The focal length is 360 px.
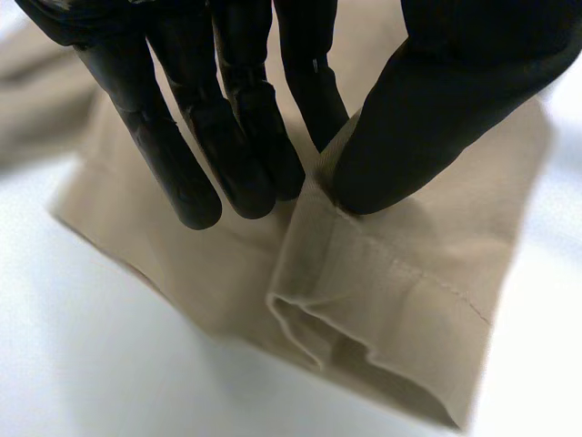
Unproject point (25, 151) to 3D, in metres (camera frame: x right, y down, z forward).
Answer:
(-0.163, -0.043, 0.216)

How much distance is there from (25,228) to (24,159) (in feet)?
0.154

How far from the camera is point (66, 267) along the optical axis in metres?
0.183

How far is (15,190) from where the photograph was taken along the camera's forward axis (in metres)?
0.211

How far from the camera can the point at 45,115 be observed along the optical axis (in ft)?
0.712

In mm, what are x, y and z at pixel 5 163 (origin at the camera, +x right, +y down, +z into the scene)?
(-172, -35, 212)

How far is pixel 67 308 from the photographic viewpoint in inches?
6.69

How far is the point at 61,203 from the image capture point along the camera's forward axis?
0.201 m

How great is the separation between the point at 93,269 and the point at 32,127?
10.6 centimetres

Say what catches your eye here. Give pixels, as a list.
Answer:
- hem (381, 300)

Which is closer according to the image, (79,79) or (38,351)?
(38,351)

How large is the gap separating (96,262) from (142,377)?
0.217 feet

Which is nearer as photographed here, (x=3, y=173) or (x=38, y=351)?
(x=38, y=351)

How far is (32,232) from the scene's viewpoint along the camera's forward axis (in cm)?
19.7

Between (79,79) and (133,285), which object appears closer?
(133,285)

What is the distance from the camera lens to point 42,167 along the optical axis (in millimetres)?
215

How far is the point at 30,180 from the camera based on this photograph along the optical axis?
0.212 meters

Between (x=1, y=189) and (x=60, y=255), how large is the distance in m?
0.069
